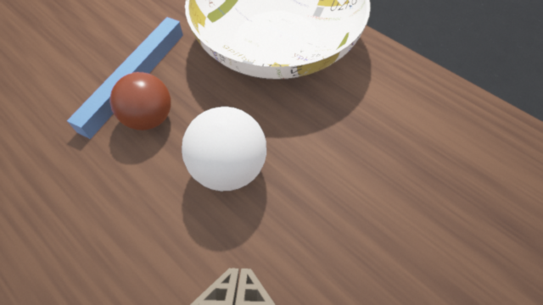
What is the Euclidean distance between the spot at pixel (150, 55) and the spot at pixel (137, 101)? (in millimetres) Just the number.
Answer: 77
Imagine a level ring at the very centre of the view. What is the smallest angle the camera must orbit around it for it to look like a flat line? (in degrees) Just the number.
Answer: 59
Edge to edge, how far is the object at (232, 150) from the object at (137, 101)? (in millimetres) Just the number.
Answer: 33
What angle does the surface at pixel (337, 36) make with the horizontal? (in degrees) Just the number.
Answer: 36
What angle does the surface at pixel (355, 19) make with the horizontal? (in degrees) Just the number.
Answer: 56
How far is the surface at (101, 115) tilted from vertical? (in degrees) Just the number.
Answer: 0
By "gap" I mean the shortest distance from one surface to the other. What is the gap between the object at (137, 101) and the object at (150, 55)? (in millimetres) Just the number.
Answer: 9
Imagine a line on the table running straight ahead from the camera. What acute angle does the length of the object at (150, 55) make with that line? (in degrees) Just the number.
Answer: 27
